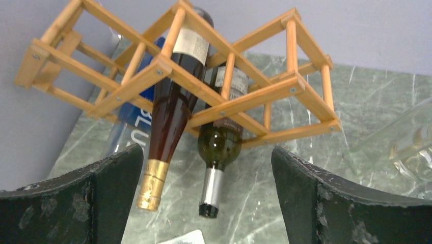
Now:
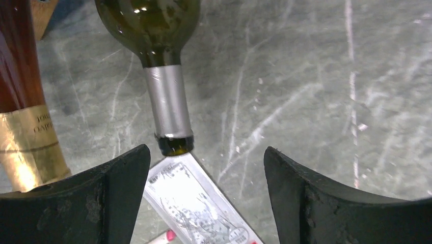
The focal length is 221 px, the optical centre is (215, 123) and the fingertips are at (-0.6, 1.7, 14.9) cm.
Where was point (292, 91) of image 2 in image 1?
[277, 215]
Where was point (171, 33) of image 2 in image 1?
[224, 158]
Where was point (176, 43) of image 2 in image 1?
[225, 162]
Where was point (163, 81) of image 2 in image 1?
[214, 176]
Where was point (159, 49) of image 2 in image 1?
[217, 161]
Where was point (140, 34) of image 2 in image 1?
[211, 153]
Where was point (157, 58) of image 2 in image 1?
[215, 164]
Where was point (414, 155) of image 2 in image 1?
out of view
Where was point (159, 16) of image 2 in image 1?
[222, 150]
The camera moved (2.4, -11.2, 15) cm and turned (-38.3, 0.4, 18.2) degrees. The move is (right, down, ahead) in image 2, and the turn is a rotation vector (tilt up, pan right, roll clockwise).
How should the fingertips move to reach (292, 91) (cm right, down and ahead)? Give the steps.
Match in image 1: (277, 215)
Lens distortion: small
Without the rotation = (277, 215) rotated by (38.3, -0.4, -18.2) degrees = (276, 40)
Shift in y = 40 - 91 = -51 px
Pixels from centre = 40 - 123 = -83 px
Depth = (focal length × move down - pixels from centre × move ahead) / shift = (221 × (-11.2) - (-83) × 15) / (-51) = (-2475.2 - (-1245)) / (-51) = -1230.2 / (-51) = 24.1 cm
Right of the camera = (x - centre x) × depth / focal length = (292 - 215) × 24.1 / 221 = 8.4 cm
Down from the camera = (y - centre y) × depth / focal length = (91 - 123) × 24.1 / 221 = -3.5 cm
Offset = (right, down, depth) - fingertips = (8.4, -3.5, 24.1) - (-0.6, 1.7, 14.9) = (9.0, -5.2, 9.2) cm
Between the fingers? no
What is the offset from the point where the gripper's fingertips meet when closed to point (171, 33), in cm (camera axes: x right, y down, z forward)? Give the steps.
Match in image 1: (224, 158)
Lens distortion: small
Without the rotation = (224, 158) rotated by (38.3, -0.4, -18.2) degrees = (209, -3)
Shift in x = 209 - 171 = 38 px
Pixels from centre = 209 - 215 = -6 px
Depth = (focal length × move right - pixels from centre × move ahead) / shift = (221 × 2.4 - (-6) × 15) / 38 = (530.4 - (-90)) / 38 = 620.4 / 38 = 16.3 cm
Right of the camera = (x - centre x) × depth / focal length = (171 - 215) × 16.3 / 221 = -3.2 cm
Down from the camera = (y - centre y) × depth / focal length = (33 - 123) × 16.3 / 221 = -6.6 cm
Offset = (right, down, depth) - fingertips = (-3.2, -6.6, 16.3) - (-0.6, 1.7, 14.9) = (-2.6, -8.3, 1.4) cm
Between the fingers? no
